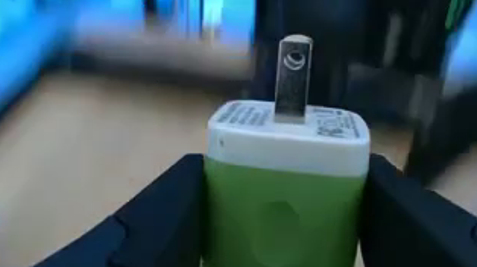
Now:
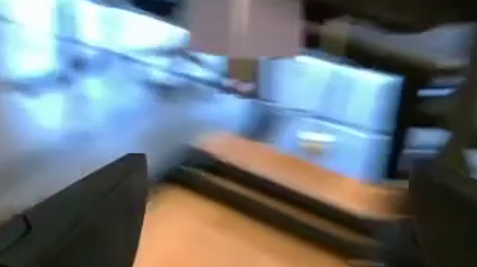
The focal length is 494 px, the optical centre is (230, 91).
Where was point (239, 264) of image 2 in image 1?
[132, 126]
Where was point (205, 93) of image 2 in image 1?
out of view
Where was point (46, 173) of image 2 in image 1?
out of view
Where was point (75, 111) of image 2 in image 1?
out of view
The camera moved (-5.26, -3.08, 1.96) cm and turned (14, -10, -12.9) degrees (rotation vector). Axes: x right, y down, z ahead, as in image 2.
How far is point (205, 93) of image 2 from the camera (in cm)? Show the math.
Same point in image 1: out of view, so can't triangulate
Depth ≈ 319.2 cm
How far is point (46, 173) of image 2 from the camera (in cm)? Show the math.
Same point in image 1: out of view, so can't triangulate
Depth ≈ 224.4 cm
